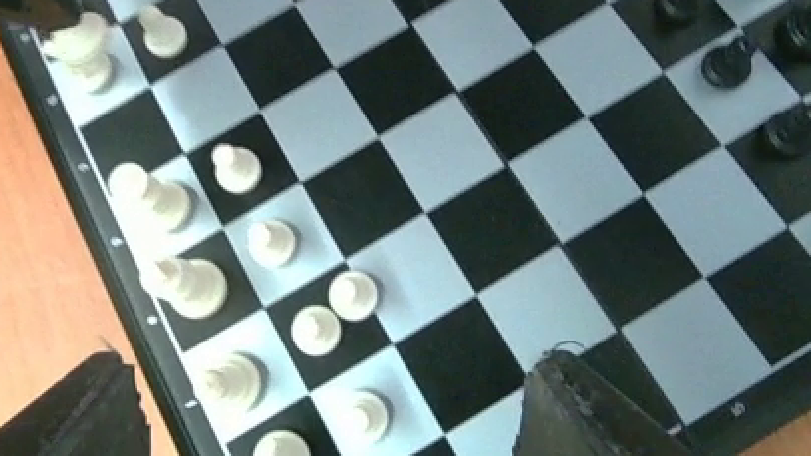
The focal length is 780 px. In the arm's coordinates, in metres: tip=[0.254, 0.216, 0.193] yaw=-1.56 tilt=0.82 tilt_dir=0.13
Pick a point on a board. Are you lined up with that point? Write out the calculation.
Board: at (451, 154)
Spot straight below the gripper: (397, 408)
Error right in the picture ≈ 0.020 m
Error up in the picture ≈ 0.083 m
Picture right, in the arm's axes = (cos(yaw), sin(yaw)) = (cos(-1.56), sin(-1.56)) = (0.011, -1.000)
Picture up, in the arm's axes = (-sin(yaw), cos(yaw)) = (1.000, 0.011)
Move = error right · picture right + error up · picture up = 0.020 · (0.011, -1.000) + 0.083 · (1.000, 0.011) = (0.083, -0.019) m
New position = tip + move = (0.254, 0.216) + (0.083, -0.019) = (0.337, 0.197) m
Distance to move = √(0.083² + (-0.019)²) = 0.085 m
Lined up (within 0.02 m)? 0.085 ≥ 0.02, so no
